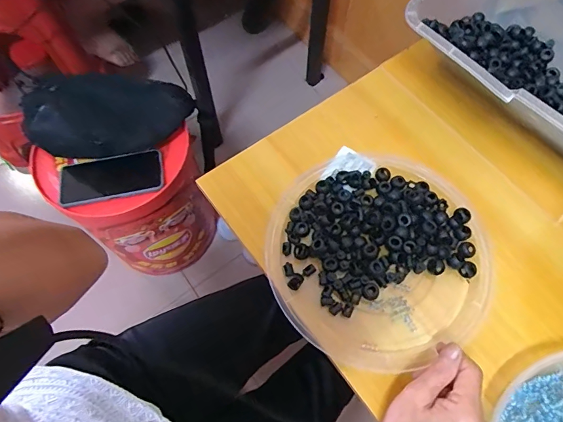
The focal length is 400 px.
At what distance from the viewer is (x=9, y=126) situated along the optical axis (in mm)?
918

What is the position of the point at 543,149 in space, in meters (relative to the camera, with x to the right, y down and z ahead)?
(0.344, -0.081, 0.527)

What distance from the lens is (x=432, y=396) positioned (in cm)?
32.8

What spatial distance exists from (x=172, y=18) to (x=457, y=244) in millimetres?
1098

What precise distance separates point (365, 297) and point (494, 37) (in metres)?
0.364

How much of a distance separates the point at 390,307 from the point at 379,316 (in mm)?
16

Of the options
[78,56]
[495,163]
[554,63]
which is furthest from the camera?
[78,56]

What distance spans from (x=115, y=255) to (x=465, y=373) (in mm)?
723

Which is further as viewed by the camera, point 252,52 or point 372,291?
point 252,52

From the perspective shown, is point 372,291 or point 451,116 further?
point 451,116

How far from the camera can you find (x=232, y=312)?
0.547 meters

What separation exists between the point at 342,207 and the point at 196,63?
0.665 metres

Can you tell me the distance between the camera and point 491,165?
575mm

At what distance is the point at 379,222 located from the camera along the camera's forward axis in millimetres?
431

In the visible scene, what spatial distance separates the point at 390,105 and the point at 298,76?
668 millimetres

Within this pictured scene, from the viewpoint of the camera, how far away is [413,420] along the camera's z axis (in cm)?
32.3

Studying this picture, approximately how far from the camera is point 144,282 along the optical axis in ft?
2.935

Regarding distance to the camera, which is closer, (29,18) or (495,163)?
(495,163)

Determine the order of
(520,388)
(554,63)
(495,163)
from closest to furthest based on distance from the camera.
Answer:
1. (520,388)
2. (554,63)
3. (495,163)

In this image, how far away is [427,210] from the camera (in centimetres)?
44.9

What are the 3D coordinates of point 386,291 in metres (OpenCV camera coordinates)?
(0.110, 0.085, 0.420)

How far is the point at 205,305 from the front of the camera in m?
0.554

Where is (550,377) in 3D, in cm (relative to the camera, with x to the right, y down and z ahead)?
(25.5, 15.8, 38.1)
